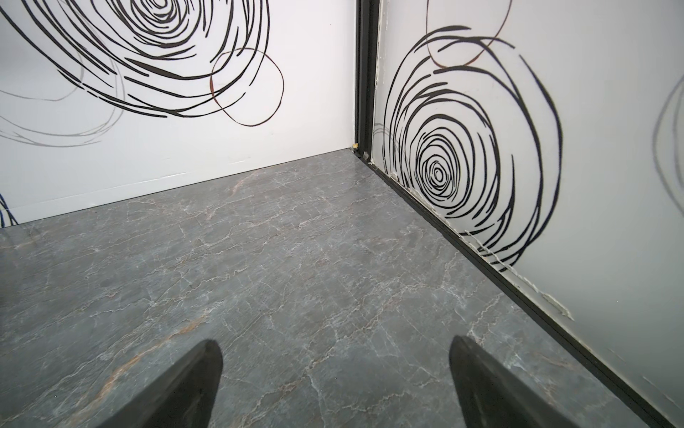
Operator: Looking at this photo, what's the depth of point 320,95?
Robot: About 46 centimeters.
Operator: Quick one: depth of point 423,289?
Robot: About 24 centimeters.
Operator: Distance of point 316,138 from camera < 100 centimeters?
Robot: Yep.
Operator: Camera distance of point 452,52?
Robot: About 29 centimeters.
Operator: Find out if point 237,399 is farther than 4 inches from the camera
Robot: Yep.
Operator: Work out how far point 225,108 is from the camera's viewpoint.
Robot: About 42 centimeters.
